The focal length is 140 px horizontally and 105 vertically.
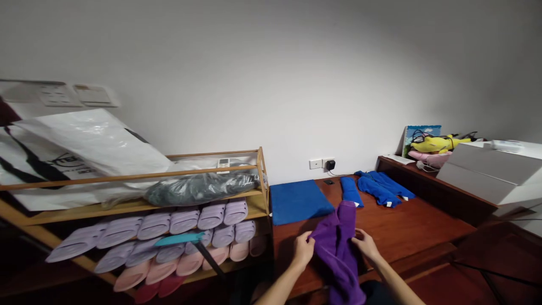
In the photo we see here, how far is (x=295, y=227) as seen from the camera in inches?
21.83

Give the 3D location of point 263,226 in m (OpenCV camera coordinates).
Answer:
(-0.032, 0.552, 0.816)

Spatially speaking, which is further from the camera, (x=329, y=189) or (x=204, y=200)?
(x=329, y=189)

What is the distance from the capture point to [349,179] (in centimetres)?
79.2

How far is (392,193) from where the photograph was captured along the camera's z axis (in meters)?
0.600

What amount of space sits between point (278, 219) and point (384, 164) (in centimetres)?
91.6

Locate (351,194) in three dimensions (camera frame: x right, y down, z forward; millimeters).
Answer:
(441, 317, 674)

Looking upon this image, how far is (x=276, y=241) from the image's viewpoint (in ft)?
1.714

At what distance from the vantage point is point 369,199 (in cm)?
64.8

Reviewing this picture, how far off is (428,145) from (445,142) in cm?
8.3

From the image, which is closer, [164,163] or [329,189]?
[164,163]

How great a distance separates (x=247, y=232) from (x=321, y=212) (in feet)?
1.411

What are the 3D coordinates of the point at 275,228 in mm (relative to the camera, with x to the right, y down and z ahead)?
(24, 421, 594)

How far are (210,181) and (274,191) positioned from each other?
369 mm

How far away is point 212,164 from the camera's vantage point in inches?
27.04

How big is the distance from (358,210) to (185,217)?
2.649 ft

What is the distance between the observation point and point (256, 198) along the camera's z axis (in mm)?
811

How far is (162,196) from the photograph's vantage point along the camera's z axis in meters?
0.600

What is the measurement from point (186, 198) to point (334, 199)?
0.643 metres

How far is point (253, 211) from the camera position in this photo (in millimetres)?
732
